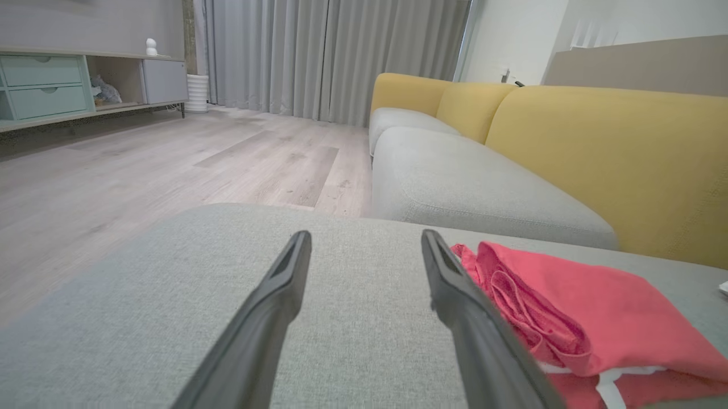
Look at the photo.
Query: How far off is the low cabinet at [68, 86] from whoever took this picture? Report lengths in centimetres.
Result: Estimated at 141.7 centimetres.
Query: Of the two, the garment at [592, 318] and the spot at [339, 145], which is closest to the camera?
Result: The garment at [592, 318], it seems.
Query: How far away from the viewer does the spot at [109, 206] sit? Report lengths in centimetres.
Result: 100.8 centimetres.
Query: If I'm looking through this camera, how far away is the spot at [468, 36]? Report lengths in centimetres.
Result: Estimated at 302.0 centimetres.
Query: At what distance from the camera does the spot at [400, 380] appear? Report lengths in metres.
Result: 0.185 metres, roughly.
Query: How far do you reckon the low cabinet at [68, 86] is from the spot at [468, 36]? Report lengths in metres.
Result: I get 3.458 metres.
